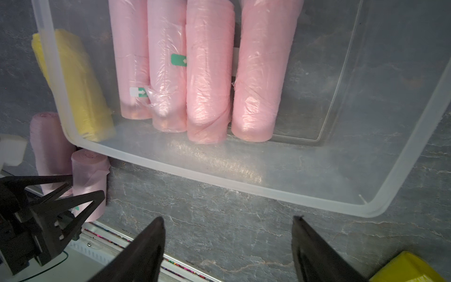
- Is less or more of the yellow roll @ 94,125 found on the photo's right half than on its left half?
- Less
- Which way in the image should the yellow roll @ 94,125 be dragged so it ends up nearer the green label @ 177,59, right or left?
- Right
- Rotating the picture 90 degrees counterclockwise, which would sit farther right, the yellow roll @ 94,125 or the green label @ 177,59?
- The yellow roll
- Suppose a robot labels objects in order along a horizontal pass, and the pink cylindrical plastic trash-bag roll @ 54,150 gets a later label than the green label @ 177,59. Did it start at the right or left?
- Right
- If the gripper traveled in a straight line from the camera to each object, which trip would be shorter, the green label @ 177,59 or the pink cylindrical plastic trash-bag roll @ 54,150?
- The green label
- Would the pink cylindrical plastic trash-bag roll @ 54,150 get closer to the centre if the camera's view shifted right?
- No
